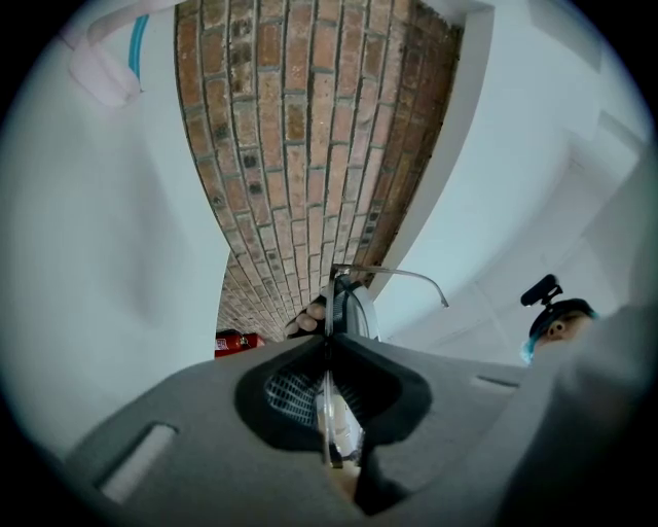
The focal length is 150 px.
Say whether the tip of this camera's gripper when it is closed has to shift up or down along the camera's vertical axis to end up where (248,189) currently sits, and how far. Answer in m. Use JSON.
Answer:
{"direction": "up", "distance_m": 0.258}

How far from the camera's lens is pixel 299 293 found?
3.042ft

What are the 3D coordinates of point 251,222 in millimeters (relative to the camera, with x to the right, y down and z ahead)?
(-258, -128, 479)

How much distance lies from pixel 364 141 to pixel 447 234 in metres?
0.488

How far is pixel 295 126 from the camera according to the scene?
11.98 inches

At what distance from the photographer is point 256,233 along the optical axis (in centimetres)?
51.5

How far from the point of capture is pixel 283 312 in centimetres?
107.1

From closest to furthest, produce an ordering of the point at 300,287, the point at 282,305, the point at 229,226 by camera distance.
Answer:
the point at 229,226 < the point at 300,287 < the point at 282,305

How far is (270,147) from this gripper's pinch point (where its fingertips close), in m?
0.433

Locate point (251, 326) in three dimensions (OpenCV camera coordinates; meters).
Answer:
(-0.650, 0.553, 1.169)

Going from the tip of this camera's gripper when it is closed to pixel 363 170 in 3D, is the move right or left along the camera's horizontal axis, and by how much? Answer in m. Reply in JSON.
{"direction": "right", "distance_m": 0.101}

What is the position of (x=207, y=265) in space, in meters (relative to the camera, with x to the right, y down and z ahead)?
(-0.336, 0.011, 0.365)

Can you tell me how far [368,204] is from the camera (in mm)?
549

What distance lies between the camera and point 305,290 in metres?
0.915

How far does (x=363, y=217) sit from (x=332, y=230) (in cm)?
13.2

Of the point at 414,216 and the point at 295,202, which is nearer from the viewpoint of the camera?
the point at 295,202

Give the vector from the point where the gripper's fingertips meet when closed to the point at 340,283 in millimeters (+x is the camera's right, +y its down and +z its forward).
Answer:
(4, -31, 43)

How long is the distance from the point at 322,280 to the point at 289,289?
195 mm

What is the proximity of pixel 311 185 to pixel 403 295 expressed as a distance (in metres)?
0.843

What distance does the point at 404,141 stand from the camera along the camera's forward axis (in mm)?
385

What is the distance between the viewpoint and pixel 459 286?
3.244ft

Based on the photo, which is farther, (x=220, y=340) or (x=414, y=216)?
(x=220, y=340)

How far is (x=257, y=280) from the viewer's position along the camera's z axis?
0.721 metres

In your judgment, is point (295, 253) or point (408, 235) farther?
point (295, 253)

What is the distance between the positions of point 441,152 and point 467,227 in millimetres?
390

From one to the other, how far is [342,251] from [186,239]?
0.593 meters

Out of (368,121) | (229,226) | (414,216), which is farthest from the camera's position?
(414,216)
